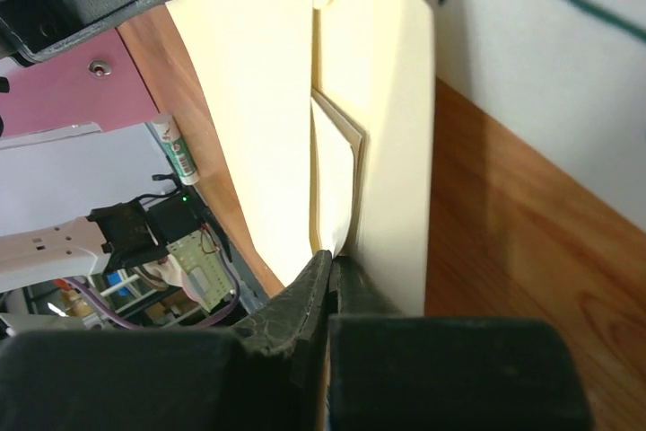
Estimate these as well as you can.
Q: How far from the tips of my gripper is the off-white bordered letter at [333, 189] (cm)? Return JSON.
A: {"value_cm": 4.5}
